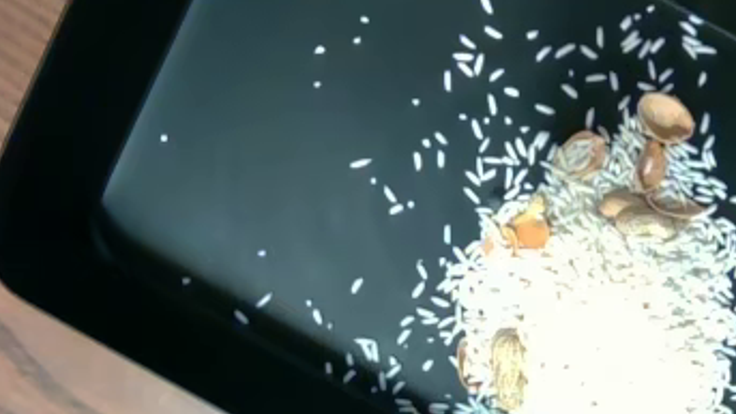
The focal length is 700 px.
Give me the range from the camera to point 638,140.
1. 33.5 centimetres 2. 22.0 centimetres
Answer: 2
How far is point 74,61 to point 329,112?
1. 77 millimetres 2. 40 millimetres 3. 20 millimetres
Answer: 1
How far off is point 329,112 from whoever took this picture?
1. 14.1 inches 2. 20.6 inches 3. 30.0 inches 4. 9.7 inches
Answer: 4
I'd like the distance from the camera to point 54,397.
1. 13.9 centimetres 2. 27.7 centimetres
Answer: 2
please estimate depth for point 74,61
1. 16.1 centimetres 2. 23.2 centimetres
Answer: 2
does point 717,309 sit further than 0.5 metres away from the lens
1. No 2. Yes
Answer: 1
